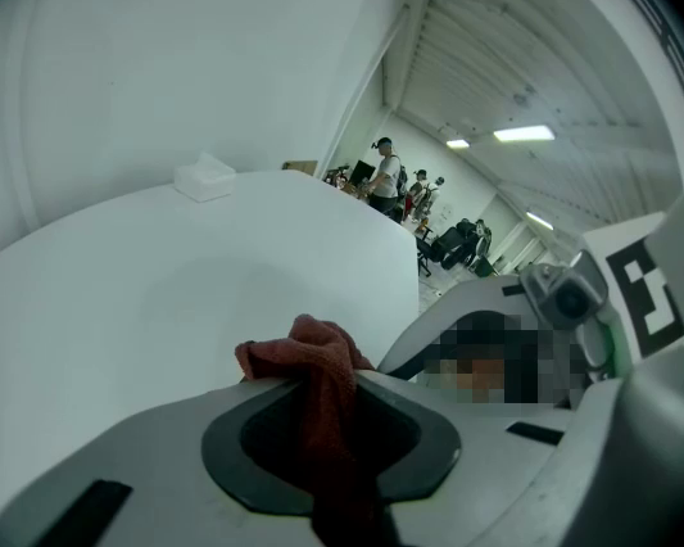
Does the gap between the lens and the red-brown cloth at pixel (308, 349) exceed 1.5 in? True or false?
true
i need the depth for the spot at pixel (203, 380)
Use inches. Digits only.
5.5
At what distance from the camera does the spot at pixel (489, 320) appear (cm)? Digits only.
9.7
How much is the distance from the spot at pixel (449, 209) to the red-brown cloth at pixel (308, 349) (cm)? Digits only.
521.9
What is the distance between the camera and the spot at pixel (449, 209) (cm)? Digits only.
431.6
